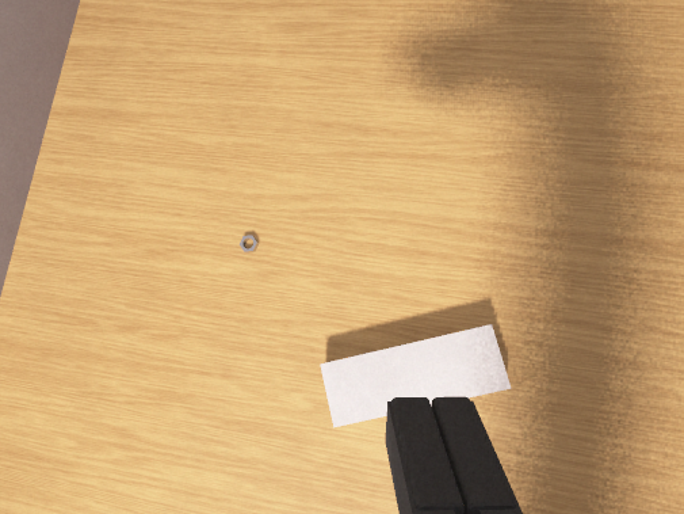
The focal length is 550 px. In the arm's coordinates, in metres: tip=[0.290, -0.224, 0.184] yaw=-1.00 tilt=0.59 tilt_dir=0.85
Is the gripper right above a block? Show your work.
Block: at (415, 373)
Spot straight below the gripper: (416, 371)
Offset right in the picture ≈ -0.002 m
Offset up in the picture ≈ -0.003 m
Picture right, in the arm's axes = (cos(yaw), sin(yaw)) = (cos(-1.00), sin(-1.00)) = (0.540, -0.841)
Picture up, in the arm's axes = (-sin(yaw), cos(yaw)) = (0.841, 0.540)
Move = offset right * picture right + offset up * picture up = -0.002 * (0.540, -0.841) + (-0.003) * (0.841, 0.540) = (-0.004, 0.000) m
Target = tip + move = (0.290, -0.224) + (-0.004, 0.000) = (0.286, -0.224) m
Length of the move = sqrt((-0.004)^2 + 0.000^2) = 0.004 m
Lined up (within 0.02 m)? 0.004 < 0.02, so yes
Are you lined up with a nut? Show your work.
Nut: at (245, 239)
Spot straight below the gripper: (416, 371)
Offset right in the picture ≈ -0.131 m
Offset up in the picture ≈ 0.100 m
Picture right, in the arm's axes = (cos(yaw), sin(yaw)) = (cos(-1.00), sin(-1.00)) = (0.540, -0.841)
Picture up, in the arm's axes = (-sin(yaw), cos(yaw)) = (0.841, 0.540)
Move = offset right * picture right + offset up * picture up = -0.131 * (0.540, -0.841) + 0.100 * (0.841, 0.540) = (0.013, 0.164) m
Target = tip + move = (0.290, -0.224) + (0.013, 0.164) = (0.303, -0.060) m
Length of the move = sqrt(0.013^2 + 0.164^2) = 0.165 m
Lined up (within 0.02 m)? 0.165 >= 0.02, so no
